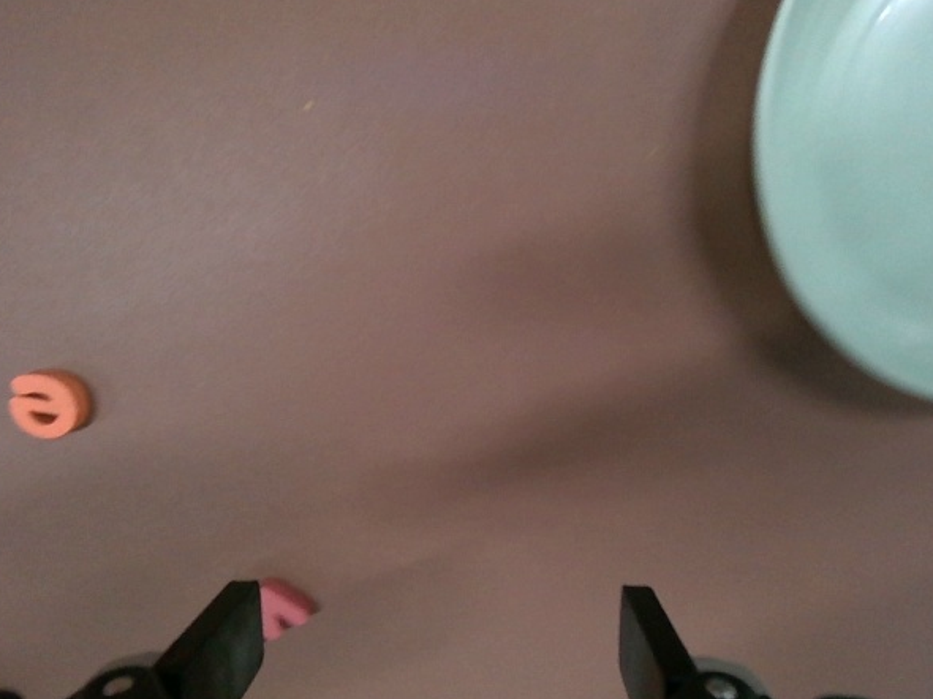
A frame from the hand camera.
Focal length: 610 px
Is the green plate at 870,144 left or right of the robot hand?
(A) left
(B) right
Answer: (B) right
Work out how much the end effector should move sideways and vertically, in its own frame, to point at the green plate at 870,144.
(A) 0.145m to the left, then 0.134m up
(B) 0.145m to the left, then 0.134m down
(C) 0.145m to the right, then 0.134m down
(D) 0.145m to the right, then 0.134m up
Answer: (D) 0.145m to the right, then 0.134m up
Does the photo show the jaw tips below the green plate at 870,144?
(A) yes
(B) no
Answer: (A) yes
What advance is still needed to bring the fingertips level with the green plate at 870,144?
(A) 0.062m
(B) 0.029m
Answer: (A) 0.062m
